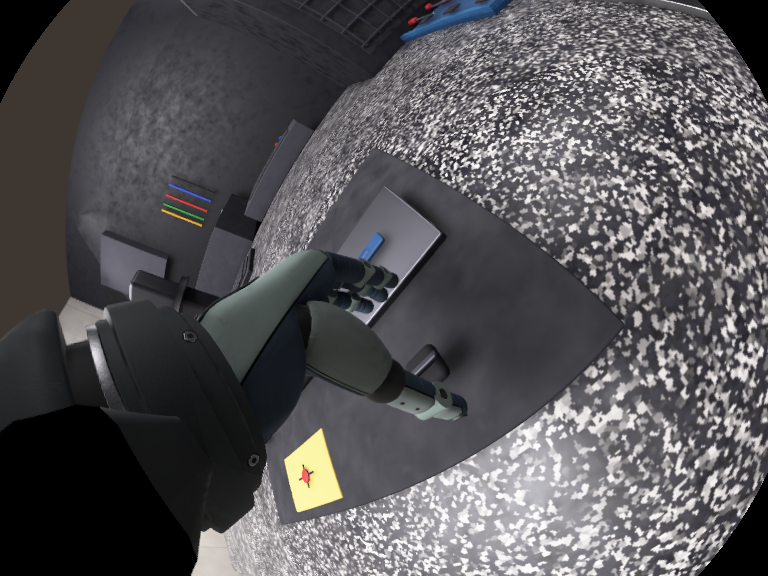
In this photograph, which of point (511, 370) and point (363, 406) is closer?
point (511, 370)

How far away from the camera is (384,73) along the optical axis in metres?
0.567

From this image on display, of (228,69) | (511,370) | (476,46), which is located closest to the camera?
(511,370)

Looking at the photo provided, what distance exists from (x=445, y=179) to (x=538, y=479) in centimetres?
27.3

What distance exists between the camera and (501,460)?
0.128 meters

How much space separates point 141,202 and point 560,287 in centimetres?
217.9

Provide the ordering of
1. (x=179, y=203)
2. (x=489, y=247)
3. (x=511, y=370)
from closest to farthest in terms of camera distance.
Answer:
(x=511, y=370) → (x=489, y=247) → (x=179, y=203)

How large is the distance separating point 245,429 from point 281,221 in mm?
832

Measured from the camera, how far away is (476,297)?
0.178 metres

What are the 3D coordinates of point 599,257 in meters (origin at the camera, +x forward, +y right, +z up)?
(0.120, 0.135, 0.019)

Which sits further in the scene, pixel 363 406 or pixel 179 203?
pixel 179 203

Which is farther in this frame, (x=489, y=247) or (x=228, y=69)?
(x=228, y=69)

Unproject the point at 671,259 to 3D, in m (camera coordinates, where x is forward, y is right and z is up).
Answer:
(0.080, 0.167, 0.017)

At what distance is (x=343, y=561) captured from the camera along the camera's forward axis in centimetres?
17.6

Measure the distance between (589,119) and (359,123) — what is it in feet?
1.727

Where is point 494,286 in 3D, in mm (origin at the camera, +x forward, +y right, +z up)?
(170, 78, 1)

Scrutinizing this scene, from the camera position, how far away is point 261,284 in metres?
0.078

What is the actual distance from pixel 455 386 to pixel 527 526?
11.7cm

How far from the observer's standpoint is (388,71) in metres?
0.548

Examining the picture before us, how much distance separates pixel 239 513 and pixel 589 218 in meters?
0.217

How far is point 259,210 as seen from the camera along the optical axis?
1130mm

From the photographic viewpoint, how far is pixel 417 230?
0.741 feet

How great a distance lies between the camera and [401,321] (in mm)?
229
